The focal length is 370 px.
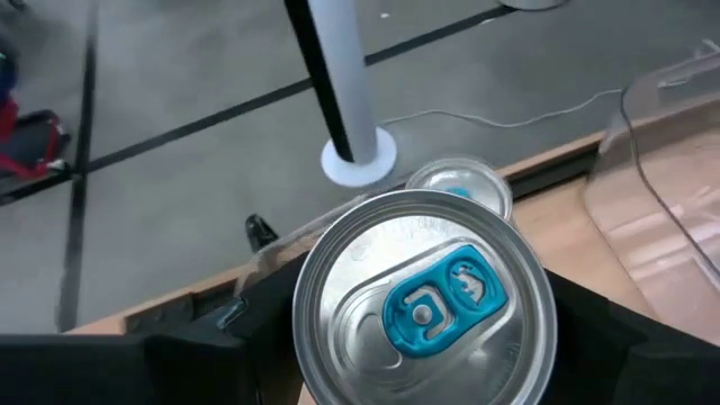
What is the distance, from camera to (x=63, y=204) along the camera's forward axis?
5.078 ft

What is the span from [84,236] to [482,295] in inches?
70.22

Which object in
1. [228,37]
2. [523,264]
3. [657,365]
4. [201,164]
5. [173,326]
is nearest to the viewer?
[657,365]

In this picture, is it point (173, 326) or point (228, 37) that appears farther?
point (228, 37)

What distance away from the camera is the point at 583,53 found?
1.455 m

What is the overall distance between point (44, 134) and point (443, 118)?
1805 millimetres

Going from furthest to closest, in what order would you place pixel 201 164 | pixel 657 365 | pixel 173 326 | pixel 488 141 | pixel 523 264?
1. pixel 201 164
2. pixel 488 141
3. pixel 173 326
4. pixel 523 264
5. pixel 657 365

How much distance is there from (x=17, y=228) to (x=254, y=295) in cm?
204.5

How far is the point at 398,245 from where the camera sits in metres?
0.080

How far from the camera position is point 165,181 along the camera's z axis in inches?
59.48

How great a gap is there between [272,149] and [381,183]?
19.49 inches

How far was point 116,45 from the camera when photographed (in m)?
2.080

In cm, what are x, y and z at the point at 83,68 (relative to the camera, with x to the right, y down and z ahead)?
(-157.5, -78.1, 203.1)

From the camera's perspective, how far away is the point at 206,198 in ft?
4.688

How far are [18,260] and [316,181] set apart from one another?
4.086 feet

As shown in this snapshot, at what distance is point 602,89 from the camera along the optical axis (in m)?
1.354

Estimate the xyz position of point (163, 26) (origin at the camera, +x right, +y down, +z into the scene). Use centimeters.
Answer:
(-115.7, -104.4, 209.1)

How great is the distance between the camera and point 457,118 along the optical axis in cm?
140.0

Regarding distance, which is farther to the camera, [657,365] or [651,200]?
[651,200]

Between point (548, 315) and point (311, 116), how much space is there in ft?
5.061

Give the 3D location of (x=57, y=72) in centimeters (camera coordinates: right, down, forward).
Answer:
(-173.5, -76.1, 204.9)

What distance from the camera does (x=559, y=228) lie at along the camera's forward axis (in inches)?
11.88

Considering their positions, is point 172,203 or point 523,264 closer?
point 523,264
